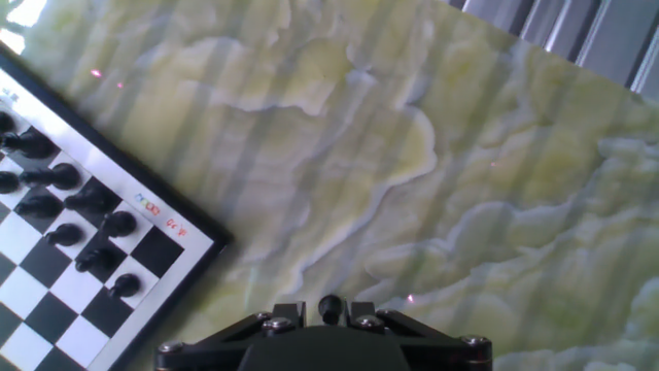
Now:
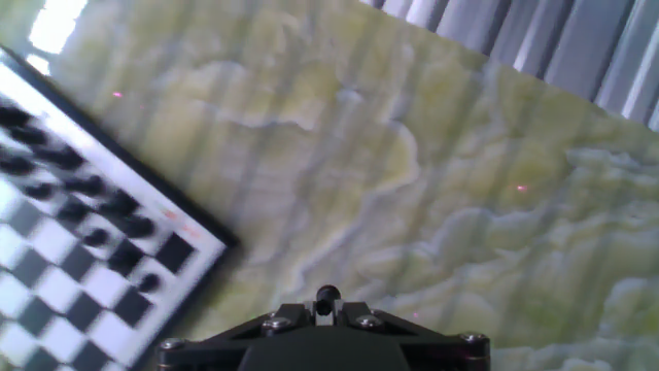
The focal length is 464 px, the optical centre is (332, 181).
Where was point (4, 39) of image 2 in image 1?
out of view
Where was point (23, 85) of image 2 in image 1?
out of view
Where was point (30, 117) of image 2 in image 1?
out of view
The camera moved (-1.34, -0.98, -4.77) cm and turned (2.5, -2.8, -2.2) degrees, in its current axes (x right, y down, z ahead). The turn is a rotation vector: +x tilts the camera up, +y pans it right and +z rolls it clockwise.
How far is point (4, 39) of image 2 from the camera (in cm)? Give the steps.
In image 1: out of view, so can't triangulate
Depth: about 34.0 cm
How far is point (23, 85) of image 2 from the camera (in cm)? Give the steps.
In image 1: out of view, so can't triangulate
Depth: about 32.9 cm
